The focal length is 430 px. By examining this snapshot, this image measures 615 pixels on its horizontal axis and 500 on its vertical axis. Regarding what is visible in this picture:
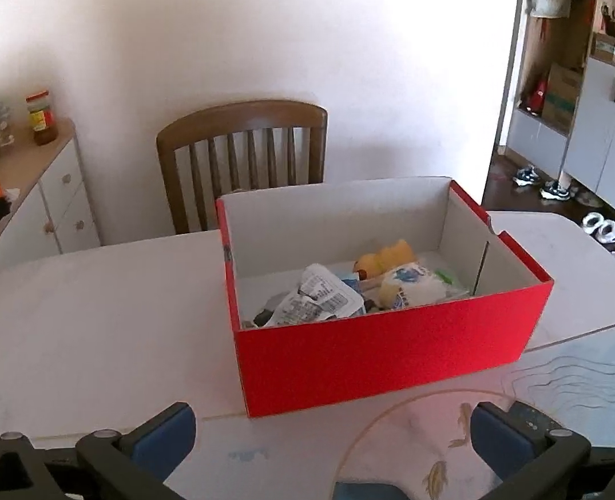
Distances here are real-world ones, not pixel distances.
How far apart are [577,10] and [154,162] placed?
2.822 meters

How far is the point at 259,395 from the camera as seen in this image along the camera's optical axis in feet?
1.065

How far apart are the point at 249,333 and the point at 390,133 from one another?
3.538 feet

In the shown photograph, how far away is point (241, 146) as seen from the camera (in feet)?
3.736

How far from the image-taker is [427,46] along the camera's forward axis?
1098 millimetres

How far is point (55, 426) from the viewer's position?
0.325 metres

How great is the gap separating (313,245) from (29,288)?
1.283 feet

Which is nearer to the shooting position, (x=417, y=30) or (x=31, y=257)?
(x=31, y=257)

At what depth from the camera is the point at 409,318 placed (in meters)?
0.306

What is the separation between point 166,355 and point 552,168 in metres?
2.804

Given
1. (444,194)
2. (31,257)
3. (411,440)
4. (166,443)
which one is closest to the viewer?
(166,443)

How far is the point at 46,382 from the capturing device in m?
0.368

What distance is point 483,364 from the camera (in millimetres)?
379

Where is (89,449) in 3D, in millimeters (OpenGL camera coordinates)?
(-50, -42, -79)

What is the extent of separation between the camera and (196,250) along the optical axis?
1.824ft

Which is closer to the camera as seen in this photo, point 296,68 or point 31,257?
point 31,257

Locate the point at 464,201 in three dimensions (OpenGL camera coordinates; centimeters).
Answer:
(17.9, 5.9, -46.7)

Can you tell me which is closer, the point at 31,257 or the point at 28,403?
the point at 28,403

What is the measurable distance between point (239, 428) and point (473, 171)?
128.5 cm

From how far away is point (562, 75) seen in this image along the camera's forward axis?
221.5 cm

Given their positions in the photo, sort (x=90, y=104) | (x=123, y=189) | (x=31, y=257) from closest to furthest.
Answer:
(x=31, y=257)
(x=90, y=104)
(x=123, y=189)

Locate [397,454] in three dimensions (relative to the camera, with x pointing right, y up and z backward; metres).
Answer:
(0.072, -0.165, -0.314)

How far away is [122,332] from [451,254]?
40.0 centimetres
